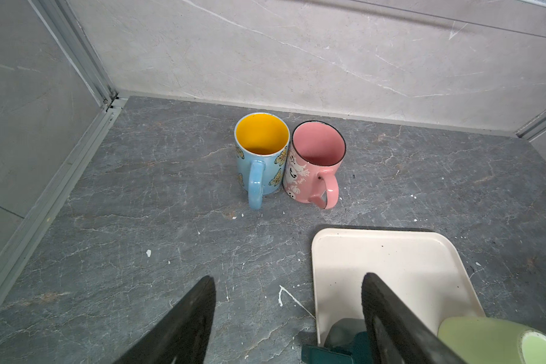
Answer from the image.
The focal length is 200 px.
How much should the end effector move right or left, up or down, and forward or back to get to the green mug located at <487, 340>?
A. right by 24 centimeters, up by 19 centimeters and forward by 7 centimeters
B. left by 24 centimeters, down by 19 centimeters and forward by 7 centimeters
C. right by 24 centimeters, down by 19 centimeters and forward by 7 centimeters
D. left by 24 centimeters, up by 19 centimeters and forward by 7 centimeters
C
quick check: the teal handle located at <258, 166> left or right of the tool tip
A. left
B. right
A
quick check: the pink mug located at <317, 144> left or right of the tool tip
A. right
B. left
A
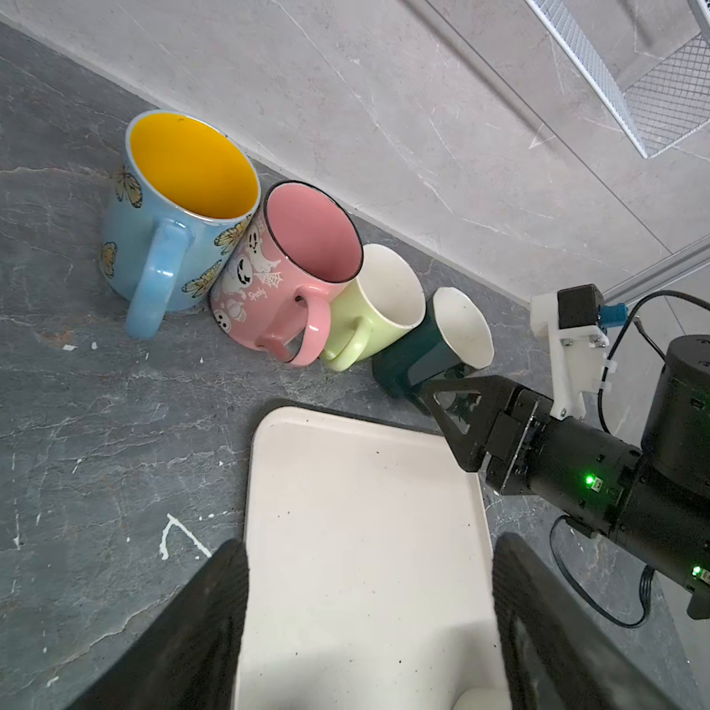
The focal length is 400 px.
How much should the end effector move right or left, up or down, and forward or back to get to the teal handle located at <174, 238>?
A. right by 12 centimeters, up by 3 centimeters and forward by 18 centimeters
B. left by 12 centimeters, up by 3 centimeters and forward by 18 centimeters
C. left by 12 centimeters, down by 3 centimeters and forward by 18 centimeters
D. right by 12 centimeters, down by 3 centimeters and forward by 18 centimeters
B
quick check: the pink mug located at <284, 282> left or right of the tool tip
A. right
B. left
B
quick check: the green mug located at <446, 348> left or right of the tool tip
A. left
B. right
B
